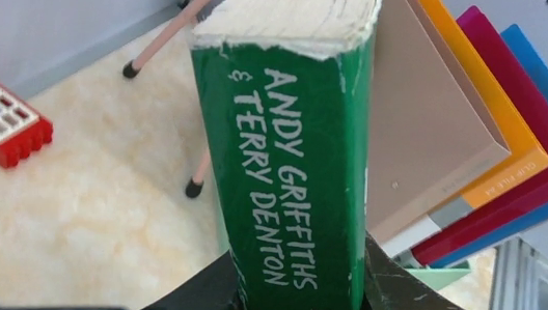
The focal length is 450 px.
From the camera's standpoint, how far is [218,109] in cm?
6.1

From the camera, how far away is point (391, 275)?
93 millimetres

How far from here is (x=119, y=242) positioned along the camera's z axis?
51.3 centimetres

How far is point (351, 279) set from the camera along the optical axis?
0.240 feet

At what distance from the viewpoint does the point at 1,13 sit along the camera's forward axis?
1.662ft

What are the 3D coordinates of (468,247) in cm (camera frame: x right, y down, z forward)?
(24.2, 11.5, 53.4)

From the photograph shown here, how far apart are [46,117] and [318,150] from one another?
58.4 centimetres

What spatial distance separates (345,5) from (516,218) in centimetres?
50.3

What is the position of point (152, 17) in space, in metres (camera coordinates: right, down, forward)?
(-0.202, -0.230, 0.777)

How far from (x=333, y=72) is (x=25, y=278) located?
48.7 centimetres

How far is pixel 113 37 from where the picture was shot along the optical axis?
0.71 m

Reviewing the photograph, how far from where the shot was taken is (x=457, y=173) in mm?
397

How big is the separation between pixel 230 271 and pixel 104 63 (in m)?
0.63

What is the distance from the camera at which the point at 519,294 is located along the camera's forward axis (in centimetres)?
73.4

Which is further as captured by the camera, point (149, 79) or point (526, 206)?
point (149, 79)

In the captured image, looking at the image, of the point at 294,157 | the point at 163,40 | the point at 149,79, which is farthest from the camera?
the point at 149,79

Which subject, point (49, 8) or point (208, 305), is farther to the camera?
point (49, 8)

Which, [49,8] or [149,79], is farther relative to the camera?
[149,79]

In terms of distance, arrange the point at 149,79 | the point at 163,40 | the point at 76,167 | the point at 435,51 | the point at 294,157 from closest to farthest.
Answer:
the point at 294,157, the point at 435,51, the point at 76,167, the point at 163,40, the point at 149,79

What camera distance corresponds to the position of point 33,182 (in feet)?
1.69

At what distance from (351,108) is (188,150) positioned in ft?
1.92

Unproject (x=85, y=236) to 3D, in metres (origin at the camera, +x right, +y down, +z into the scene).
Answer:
(-0.204, 0.090, 0.502)

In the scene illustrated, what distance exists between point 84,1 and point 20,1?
0.353 feet
